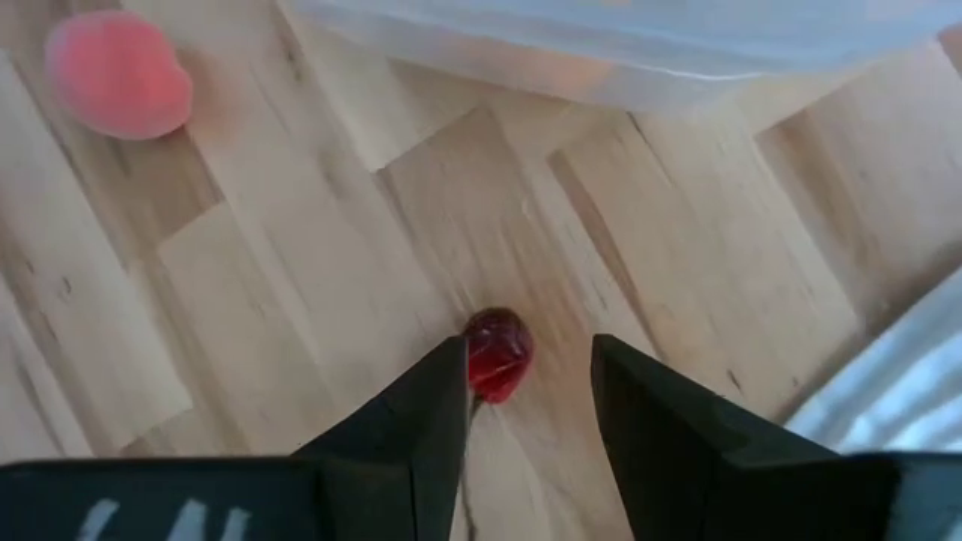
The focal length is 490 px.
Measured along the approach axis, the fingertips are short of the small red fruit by 16 millimetres.
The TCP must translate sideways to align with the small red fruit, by 9 millimetres left.
